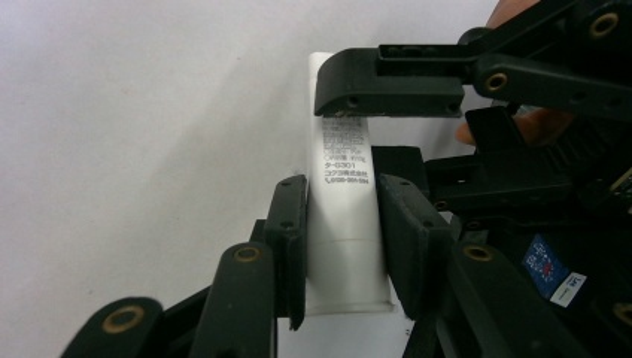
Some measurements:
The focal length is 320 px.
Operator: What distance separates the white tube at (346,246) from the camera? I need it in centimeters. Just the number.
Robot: 7.7
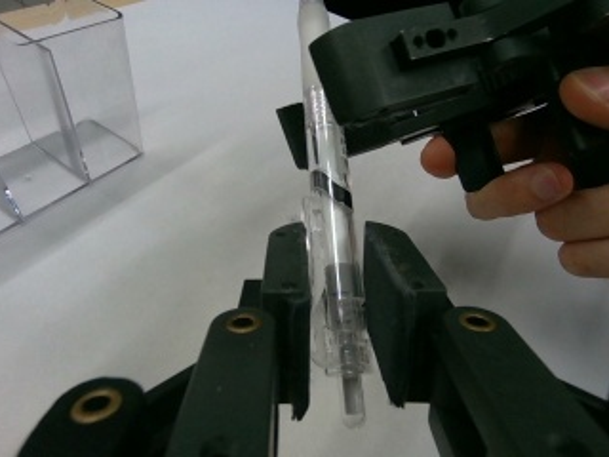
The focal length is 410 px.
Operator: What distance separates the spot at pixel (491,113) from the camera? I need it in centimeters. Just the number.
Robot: 16.7
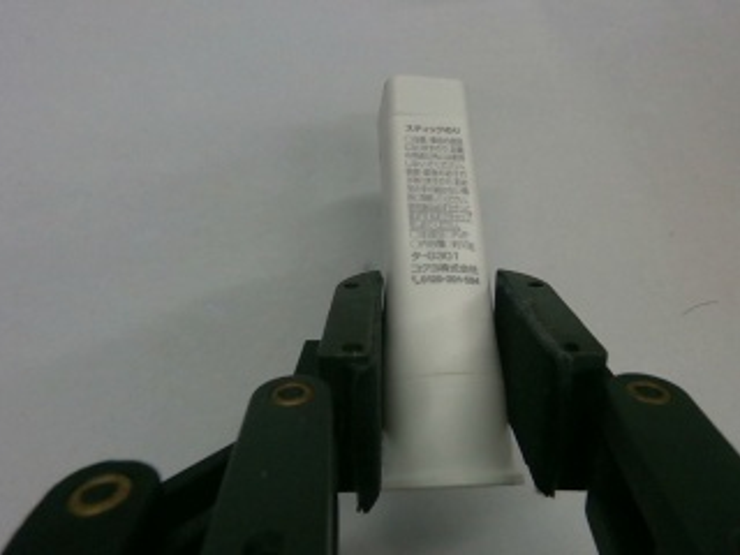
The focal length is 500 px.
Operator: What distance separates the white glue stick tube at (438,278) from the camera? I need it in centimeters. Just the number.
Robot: 8.2
